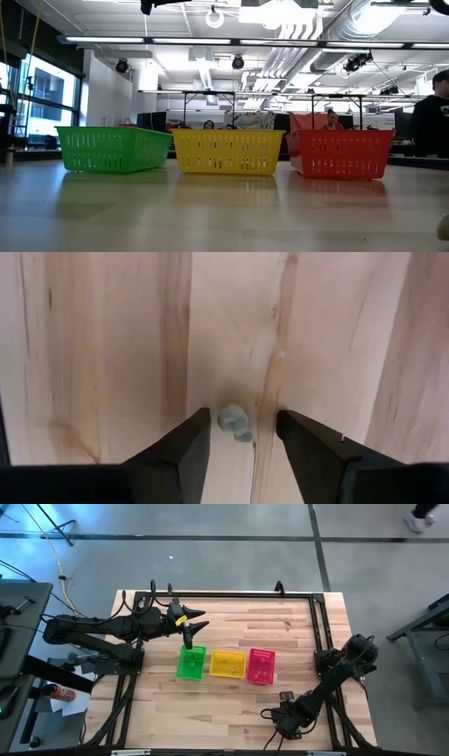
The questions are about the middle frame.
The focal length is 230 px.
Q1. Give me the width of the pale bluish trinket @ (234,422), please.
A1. ~1.3 centimetres

